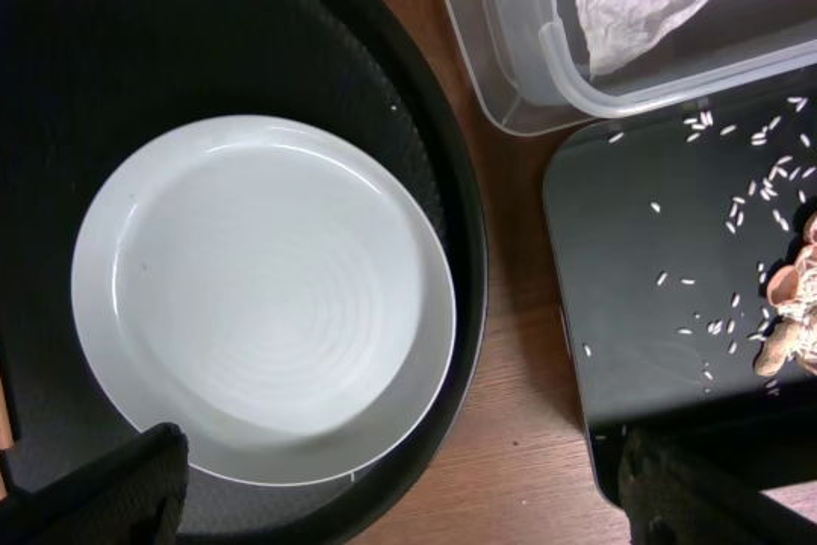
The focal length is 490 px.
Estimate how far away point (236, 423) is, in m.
0.272
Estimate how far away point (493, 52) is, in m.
0.223
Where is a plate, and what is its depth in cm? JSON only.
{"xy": [265, 305], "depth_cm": 25.5}
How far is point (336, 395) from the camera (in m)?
0.265
